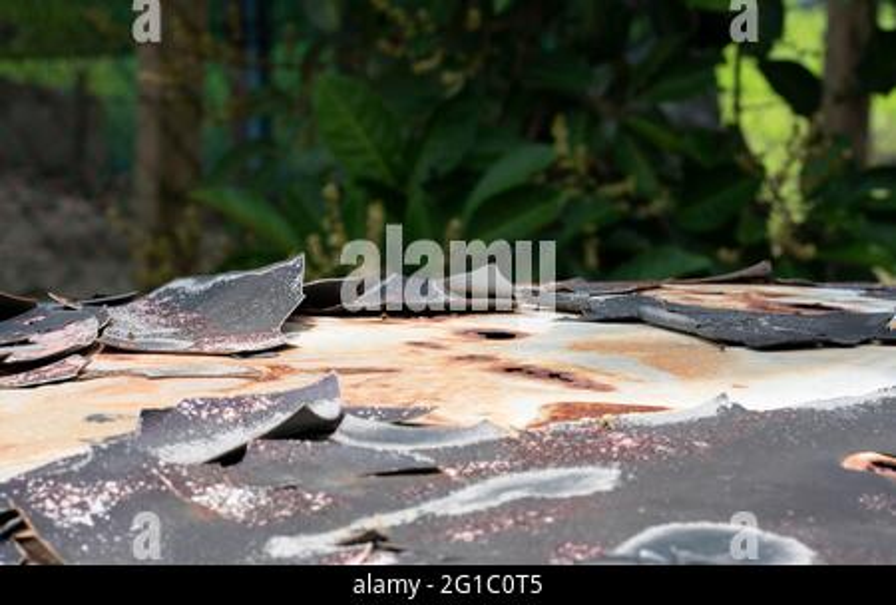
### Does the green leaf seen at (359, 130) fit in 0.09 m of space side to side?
Yes.

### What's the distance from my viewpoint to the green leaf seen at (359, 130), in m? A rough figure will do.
2.3

